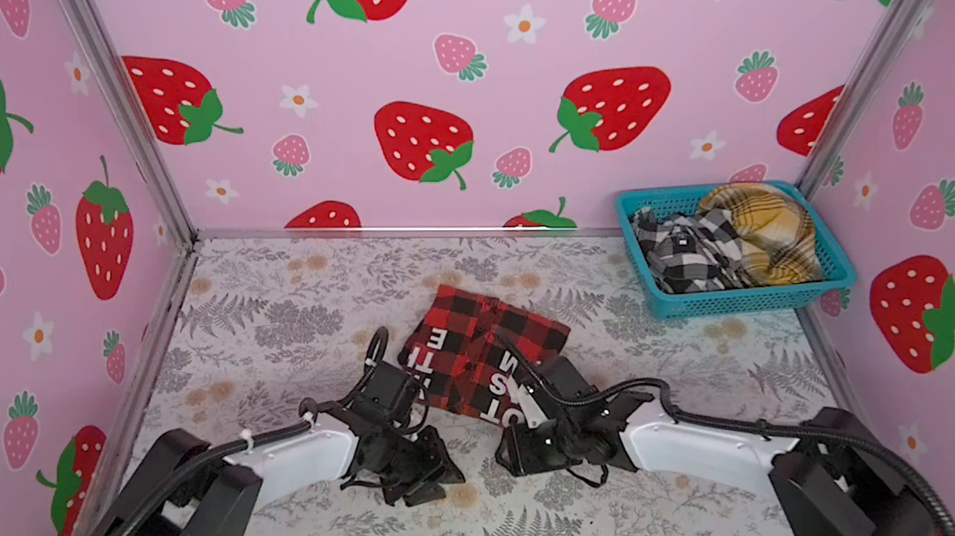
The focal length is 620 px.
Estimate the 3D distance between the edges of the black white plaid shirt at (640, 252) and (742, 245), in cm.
20.0
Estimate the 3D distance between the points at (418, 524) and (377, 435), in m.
0.24
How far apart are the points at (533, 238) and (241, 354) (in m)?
0.58
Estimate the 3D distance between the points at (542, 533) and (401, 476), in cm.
23.2
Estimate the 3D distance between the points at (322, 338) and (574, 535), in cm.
51.8
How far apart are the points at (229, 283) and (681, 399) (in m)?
0.82
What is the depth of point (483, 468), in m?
0.93
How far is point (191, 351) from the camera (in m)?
1.06
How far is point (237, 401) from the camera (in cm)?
100.2
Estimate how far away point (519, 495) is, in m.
0.91
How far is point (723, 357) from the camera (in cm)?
105.3
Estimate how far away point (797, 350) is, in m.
1.06
